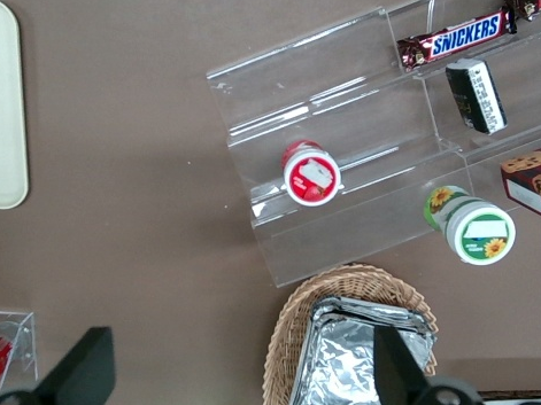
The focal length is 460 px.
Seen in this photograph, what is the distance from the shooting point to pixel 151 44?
0.546 m

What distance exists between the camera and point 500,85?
1.839ft

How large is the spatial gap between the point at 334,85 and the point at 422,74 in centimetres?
10.6

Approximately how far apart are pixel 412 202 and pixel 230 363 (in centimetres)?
36.6

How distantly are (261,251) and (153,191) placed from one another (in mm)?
167

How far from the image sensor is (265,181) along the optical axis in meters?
0.596

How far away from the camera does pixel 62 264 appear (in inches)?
24.98

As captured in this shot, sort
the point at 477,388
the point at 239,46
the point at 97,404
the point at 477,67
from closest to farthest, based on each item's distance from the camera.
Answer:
the point at 97,404
the point at 477,67
the point at 239,46
the point at 477,388

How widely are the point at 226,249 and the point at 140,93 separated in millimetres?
234

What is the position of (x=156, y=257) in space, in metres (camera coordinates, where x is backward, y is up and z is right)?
(-0.632, -0.075, -0.155)

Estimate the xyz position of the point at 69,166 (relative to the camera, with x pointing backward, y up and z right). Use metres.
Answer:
(-0.592, 0.046, -0.259)

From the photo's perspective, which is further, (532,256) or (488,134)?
(532,256)

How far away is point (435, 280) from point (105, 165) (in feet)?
1.558

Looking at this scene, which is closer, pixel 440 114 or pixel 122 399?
pixel 440 114

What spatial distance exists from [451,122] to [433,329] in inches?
10.56

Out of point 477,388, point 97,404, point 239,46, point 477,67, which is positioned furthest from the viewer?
point 477,388

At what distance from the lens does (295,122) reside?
22.31 inches

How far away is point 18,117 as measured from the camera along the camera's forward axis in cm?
57.2

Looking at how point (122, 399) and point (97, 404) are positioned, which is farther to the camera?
point (122, 399)

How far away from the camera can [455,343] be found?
672mm

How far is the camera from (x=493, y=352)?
0.679 metres

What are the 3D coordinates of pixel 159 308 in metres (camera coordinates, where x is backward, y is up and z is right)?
(-0.654, -0.148, -0.156)

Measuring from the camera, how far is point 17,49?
54.5 centimetres
